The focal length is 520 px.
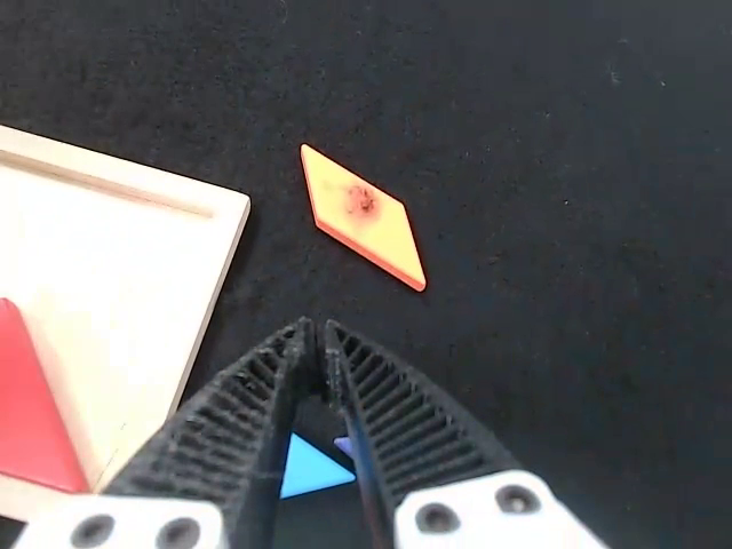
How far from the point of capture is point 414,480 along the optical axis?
0.274ft

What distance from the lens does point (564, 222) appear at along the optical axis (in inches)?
8.80

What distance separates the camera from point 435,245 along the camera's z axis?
21.0 cm

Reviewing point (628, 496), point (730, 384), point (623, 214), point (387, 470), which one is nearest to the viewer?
point (387, 470)

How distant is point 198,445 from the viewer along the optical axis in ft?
0.30

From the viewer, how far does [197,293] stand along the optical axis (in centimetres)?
18.5

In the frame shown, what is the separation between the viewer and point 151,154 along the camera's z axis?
207 millimetres

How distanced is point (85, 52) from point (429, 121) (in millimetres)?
152

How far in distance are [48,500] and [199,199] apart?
0.11 metres

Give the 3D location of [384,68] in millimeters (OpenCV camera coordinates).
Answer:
(12, -93, 244)

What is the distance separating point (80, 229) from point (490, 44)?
0.677 feet

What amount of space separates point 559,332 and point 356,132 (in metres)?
0.12

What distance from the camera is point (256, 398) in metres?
0.10

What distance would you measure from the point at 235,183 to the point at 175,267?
0.137 feet

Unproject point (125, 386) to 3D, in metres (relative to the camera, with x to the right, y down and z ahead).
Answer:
(-0.077, 0.039, 0.171)

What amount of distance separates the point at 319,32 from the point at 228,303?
0.14 meters

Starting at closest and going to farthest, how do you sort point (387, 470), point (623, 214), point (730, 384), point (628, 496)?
point (387, 470) < point (628, 496) < point (730, 384) < point (623, 214)

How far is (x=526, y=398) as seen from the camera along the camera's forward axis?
0.19 meters

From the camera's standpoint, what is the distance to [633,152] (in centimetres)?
24.6

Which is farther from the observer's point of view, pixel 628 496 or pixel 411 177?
pixel 411 177

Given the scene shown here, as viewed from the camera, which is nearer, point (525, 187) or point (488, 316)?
point (488, 316)

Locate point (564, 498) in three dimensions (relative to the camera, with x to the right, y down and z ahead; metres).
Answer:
(0.070, 0.079, 0.177)

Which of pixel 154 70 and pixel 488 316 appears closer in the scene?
pixel 488 316
